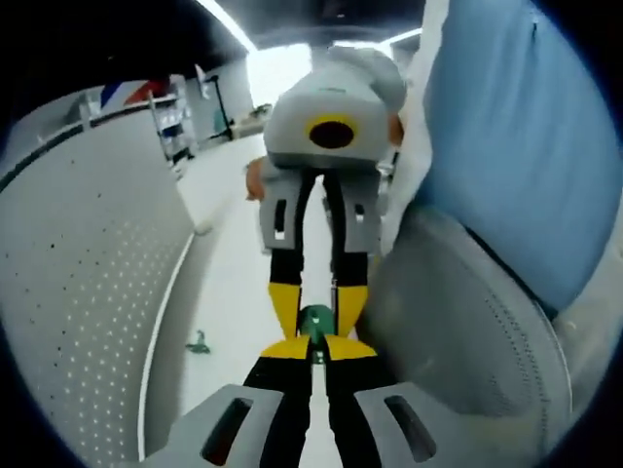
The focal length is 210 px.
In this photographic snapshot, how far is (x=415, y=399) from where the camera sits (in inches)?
1.68

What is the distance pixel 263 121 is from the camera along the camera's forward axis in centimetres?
289.3

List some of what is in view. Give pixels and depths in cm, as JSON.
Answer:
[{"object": "white worktop", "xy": [234, 293], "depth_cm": 34.4}]

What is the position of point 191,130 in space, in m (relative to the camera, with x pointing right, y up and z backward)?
(-2.683, 2.359, -3.488)

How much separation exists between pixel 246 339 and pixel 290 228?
228mm

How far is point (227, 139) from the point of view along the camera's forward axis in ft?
5.957

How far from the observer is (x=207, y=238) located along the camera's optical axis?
19.41 inches

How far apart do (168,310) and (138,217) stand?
0.193 meters

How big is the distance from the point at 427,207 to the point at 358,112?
159 millimetres

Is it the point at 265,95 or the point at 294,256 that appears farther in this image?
the point at 265,95

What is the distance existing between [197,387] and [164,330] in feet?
0.470

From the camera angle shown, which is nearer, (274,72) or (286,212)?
(286,212)

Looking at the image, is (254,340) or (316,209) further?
(316,209)

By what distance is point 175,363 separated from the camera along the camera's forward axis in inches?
9.32

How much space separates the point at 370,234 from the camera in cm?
13.9

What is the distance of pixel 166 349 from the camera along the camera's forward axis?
25.5 cm

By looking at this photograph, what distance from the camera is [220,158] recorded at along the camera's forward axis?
1.167 metres

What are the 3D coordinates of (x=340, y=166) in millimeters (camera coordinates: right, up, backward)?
(18, 50, -136)
